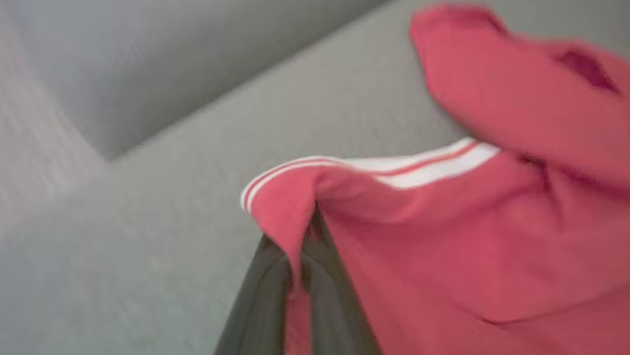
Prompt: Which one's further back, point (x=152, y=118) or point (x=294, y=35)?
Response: point (x=294, y=35)

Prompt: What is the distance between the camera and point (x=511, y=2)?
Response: 14.3 inches

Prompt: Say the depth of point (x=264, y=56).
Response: 15.1 inches

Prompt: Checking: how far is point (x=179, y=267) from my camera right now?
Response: 6.2 inches

